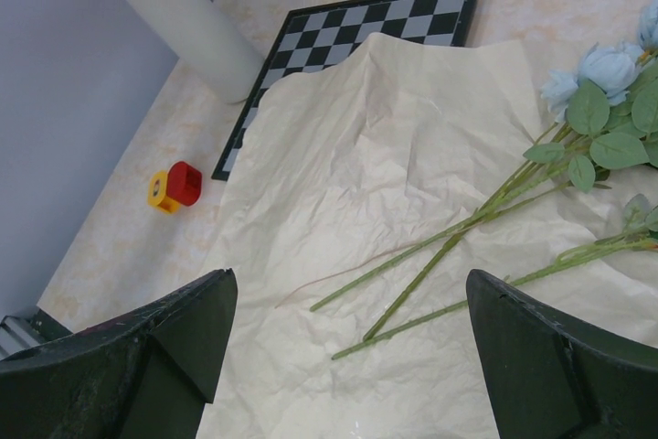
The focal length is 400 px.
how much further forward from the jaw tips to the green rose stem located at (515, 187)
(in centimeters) 18.5 cm
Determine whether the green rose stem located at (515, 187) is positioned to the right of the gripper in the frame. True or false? True
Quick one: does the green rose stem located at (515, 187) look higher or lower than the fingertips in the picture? Higher
